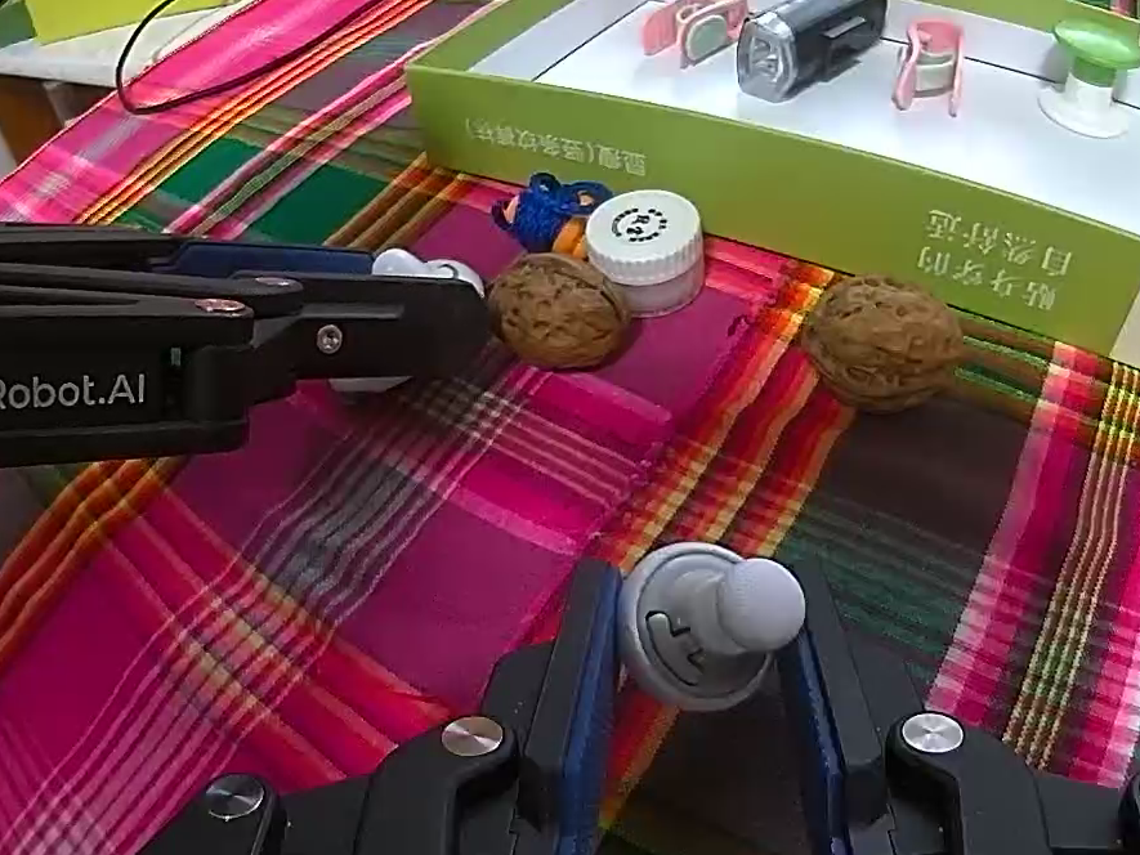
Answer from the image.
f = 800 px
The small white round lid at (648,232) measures 2.6 centimeters across.
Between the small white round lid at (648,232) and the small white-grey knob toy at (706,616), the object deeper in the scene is the small white round lid.
